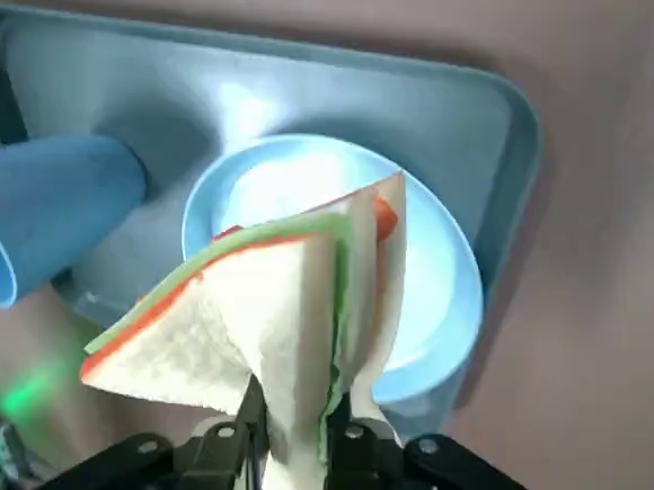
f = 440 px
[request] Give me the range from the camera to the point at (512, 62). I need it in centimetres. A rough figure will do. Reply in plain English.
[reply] Approximately 19 centimetres.
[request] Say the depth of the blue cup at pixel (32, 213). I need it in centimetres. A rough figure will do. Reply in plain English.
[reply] Looks like 21 centimetres.
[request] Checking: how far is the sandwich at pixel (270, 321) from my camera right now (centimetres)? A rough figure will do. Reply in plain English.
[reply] Close to 12 centimetres.
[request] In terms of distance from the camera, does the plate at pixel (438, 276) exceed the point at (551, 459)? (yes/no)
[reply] no
